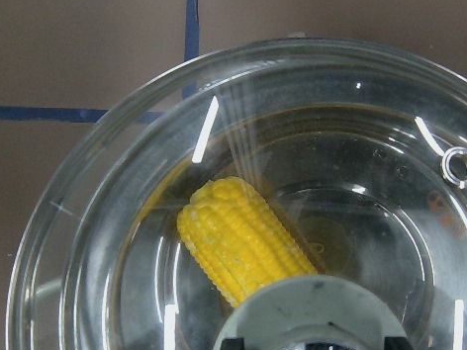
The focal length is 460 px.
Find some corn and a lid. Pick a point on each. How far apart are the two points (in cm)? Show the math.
Corn: at (229, 226), depth ~ 23.8 cm
Lid: at (423, 199), depth ~ 24.8 cm
Offset across the image ~ 10.5 cm
Depth offset = 24.8 - 23.8 = 1.0 cm
Distance = sqrt(offset across the image**2 + depth offset**2) = sqrt(10.5**2 + 1.0**2) = 10.5 cm
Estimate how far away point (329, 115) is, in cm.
23.0
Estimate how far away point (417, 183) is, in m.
0.246
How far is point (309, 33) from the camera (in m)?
0.315
